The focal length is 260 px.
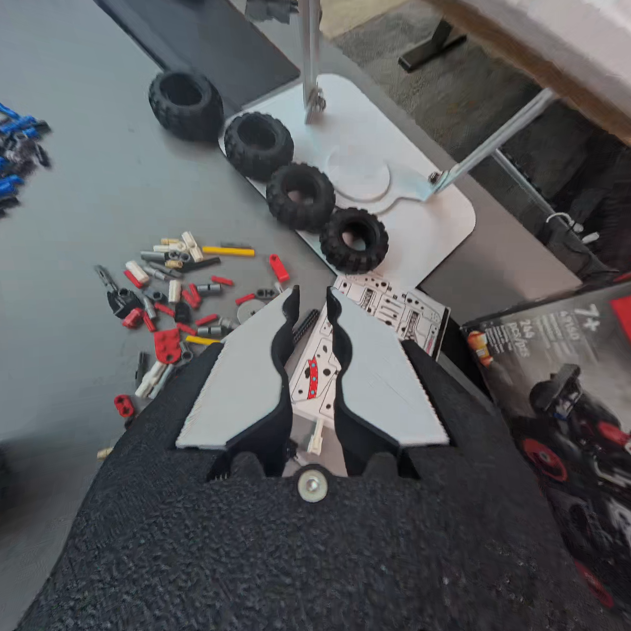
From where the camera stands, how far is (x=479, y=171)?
4.186 ft

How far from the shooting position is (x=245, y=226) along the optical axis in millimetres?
221

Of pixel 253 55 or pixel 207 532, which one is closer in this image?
pixel 207 532

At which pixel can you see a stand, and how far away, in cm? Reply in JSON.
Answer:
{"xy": [427, 218], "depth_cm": 25.6}

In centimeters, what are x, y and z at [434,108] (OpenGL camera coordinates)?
(59.5, 103.1, -131.9)

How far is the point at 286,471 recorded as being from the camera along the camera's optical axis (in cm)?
18.2

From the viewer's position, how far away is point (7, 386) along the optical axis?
164 mm

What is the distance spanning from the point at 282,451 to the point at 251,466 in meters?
0.134

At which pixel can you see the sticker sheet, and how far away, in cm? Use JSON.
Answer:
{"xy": [392, 307], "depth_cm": 22.5}

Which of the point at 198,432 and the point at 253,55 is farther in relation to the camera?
the point at 253,55

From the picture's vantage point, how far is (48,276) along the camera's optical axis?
0.602 feet

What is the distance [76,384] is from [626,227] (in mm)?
1904

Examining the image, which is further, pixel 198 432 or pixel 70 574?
pixel 198 432

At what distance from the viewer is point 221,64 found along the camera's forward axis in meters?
0.258

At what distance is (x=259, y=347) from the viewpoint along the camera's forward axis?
92mm

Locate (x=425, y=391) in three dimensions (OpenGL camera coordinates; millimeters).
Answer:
(32, -22, -76)

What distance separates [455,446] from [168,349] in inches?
7.11

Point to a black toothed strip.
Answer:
[304, 324]

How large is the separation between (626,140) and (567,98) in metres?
0.031

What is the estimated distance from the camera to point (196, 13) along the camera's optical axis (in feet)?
0.880
